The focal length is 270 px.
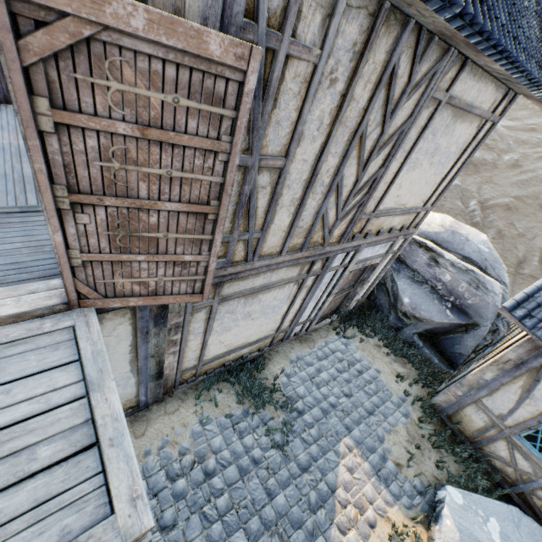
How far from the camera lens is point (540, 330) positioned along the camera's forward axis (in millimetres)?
4312

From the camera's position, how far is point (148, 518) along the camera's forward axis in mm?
1596

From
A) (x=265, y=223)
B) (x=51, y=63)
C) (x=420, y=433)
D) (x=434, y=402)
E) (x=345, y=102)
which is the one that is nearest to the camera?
(x=51, y=63)

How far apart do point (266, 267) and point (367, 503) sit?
4.47 m

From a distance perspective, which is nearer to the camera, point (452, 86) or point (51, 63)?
point (51, 63)

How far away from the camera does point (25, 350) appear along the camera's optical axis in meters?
2.09

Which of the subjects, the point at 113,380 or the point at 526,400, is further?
the point at 526,400

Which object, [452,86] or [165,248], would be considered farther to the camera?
[452,86]

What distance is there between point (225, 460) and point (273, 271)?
3.27 metres

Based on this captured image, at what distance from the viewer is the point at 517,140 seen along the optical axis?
35.6 m

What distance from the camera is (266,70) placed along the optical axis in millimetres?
2057

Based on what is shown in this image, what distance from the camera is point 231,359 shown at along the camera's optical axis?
18.2 feet

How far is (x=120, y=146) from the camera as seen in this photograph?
64.9 inches

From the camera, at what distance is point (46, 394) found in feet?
6.31

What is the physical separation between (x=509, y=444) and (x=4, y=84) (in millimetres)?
11668

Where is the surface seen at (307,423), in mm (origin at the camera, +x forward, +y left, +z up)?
(5352, -727, -3019)

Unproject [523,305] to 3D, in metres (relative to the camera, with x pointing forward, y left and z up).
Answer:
(4.52, -4.22, -0.57)

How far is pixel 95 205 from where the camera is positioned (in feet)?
6.05

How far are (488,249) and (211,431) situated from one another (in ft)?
29.2

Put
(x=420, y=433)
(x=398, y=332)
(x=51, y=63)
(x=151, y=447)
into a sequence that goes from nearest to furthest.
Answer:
(x=51, y=63) → (x=151, y=447) → (x=420, y=433) → (x=398, y=332)

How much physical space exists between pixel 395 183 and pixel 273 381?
448 centimetres

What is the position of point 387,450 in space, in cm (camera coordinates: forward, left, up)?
(542, -233, -360)

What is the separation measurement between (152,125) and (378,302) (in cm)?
812
